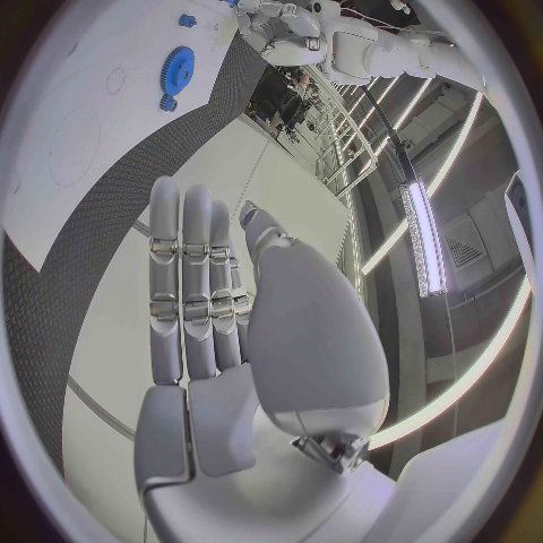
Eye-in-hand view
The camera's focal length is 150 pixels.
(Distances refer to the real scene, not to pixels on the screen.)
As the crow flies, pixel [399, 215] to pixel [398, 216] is 0.031 meters.
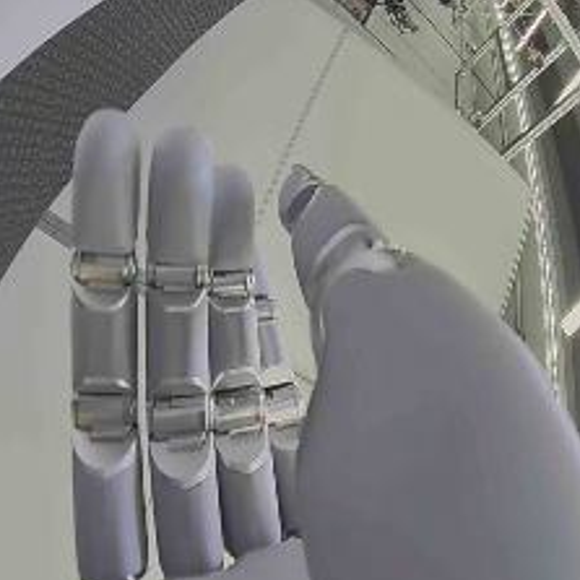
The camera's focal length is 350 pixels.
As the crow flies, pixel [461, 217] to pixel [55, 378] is 1.422 meters.
